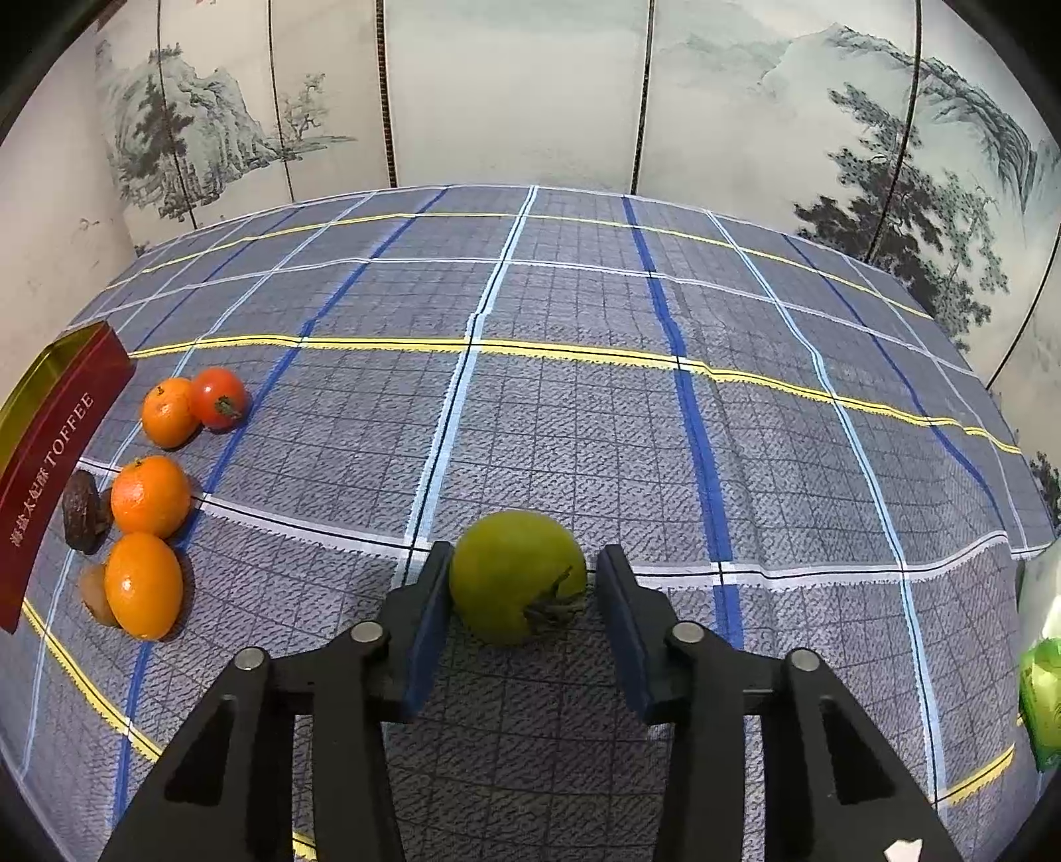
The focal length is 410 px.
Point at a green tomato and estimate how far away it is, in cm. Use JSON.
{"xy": [517, 569], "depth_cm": 9.8}
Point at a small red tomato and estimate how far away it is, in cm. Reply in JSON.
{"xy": [219, 396], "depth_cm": 14.9}
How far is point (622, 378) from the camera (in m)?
0.187
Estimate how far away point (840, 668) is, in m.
0.096
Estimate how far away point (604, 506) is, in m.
0.143
